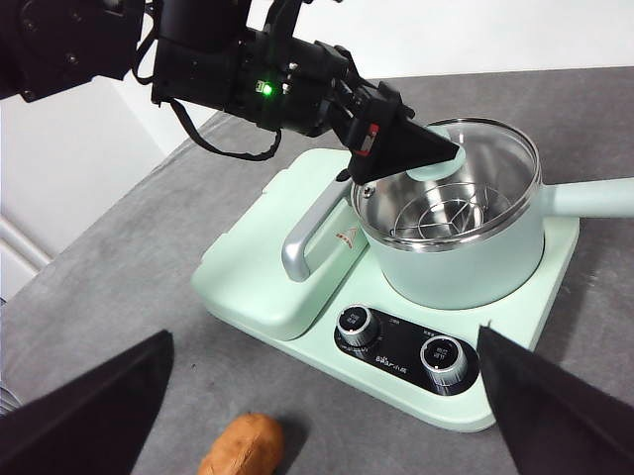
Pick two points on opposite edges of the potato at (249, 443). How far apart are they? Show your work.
Real span ≈ 6.2 cm
Edges: (213, 443), (283, 443)
Span in pixels = 283 - 213 = 70 px
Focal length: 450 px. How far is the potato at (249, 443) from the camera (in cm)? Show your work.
Depth = focal length · real span / span in pixels = 450 · 6.2 / 70 = 39.9 cm
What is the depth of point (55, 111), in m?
1.371
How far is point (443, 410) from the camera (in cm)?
33.7
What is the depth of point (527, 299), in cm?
37.3
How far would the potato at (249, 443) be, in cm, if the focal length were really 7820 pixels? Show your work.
Depth = focal length · real span / span in pixels = 7820 · 6.2 / 70 = 692.6 cm
